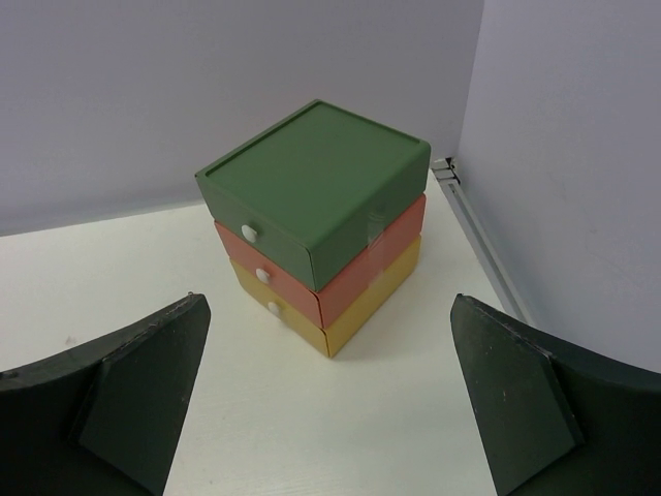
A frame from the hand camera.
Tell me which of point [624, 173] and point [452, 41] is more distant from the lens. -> Point [452, 41] is deeper.
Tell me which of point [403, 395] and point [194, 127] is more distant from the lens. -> Point [194, 127] is deeper.
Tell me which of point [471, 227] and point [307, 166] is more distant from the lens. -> Point [471, 227] is deeper.
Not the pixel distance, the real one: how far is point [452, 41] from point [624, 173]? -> Close to 355 mm.
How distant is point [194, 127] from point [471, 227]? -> That's roughly 492 mm.
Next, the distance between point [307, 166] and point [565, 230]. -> Around 327 mm.
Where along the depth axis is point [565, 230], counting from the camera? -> About 498 mm from the camera.
